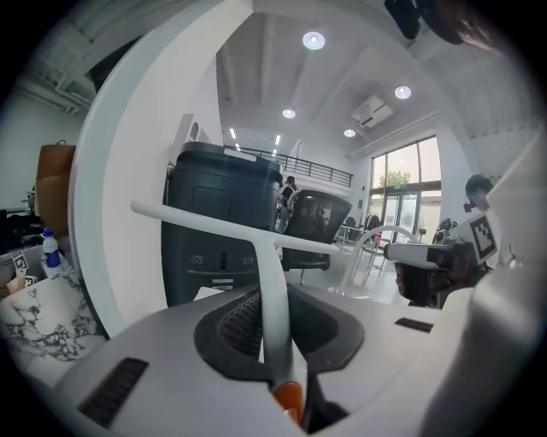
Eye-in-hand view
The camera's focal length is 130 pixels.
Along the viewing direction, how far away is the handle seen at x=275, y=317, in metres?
about 0.082 metres
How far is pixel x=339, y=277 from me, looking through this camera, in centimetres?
about 195.0 centimetres
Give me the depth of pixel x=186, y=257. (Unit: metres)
about 0.478 metres
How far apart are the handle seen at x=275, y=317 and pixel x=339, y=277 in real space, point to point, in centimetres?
about 238.1 centimetres
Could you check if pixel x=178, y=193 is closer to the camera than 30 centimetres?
nope
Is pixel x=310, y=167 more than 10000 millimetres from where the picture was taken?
nope
